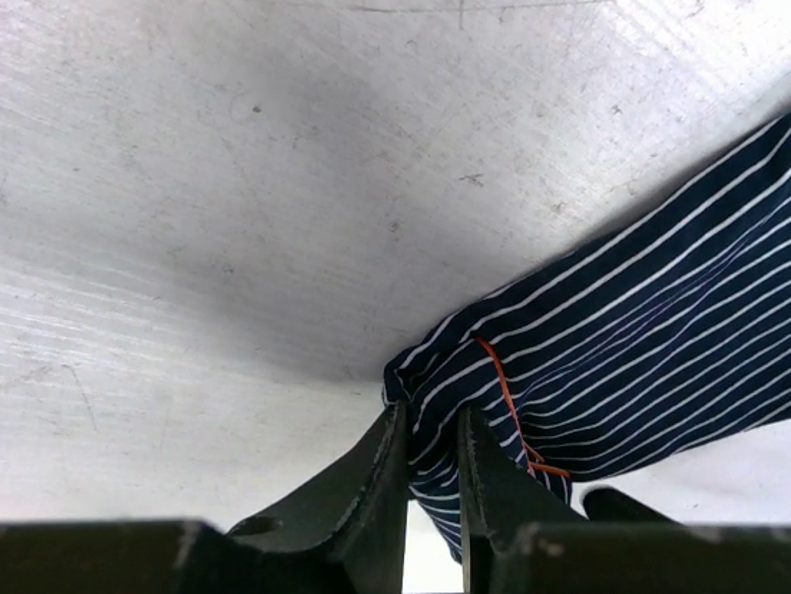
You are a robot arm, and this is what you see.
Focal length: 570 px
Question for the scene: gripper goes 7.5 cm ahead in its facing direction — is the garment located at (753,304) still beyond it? No
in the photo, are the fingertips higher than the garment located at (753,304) No
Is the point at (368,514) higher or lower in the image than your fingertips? Lower
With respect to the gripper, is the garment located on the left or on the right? right
